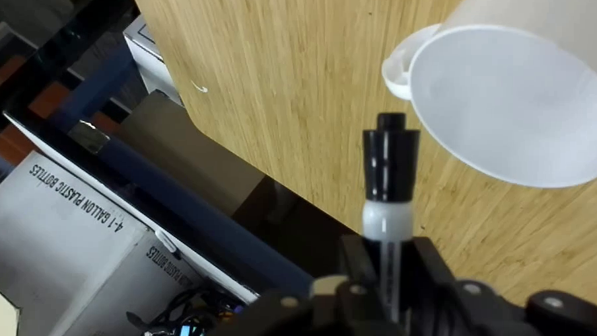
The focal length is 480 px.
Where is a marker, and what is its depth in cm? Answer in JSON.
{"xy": [391, 143], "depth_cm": 14.7}
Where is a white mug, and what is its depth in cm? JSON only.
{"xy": [564, 32], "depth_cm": 13.2}
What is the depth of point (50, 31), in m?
2.95
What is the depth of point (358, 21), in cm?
29.2
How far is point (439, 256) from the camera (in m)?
0.15
